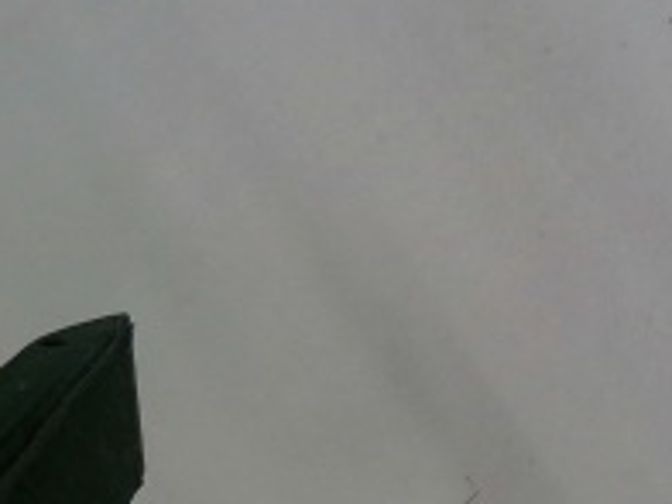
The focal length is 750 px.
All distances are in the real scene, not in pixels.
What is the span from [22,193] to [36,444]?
193mm

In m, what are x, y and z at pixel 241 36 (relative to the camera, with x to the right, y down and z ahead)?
(-0.030, -0.068, 0.245)

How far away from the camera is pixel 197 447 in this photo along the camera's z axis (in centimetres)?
23.2

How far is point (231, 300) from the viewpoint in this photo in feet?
0.773

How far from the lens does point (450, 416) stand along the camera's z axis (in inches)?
8.86

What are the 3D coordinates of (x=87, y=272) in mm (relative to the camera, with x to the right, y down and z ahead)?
(-79, 7, 241)

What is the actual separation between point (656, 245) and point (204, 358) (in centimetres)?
14.4

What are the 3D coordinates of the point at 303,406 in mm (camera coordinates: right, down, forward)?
(-10, 48, 230)

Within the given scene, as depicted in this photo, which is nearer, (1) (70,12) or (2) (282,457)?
(2) (282,457)

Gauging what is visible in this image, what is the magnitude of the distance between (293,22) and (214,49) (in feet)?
0.087

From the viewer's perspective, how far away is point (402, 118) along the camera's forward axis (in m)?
0.237

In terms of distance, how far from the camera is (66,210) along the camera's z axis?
0.801 ft

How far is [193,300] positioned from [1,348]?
65 millimetres

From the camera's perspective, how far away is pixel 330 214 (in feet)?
0.773

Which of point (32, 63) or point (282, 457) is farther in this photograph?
point (32, 63)

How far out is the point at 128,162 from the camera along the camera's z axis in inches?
9.60

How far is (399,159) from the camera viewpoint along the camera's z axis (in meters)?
0.235

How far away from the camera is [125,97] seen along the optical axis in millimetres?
246

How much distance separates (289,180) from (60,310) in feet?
0.277

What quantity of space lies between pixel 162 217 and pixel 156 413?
0.203 feet
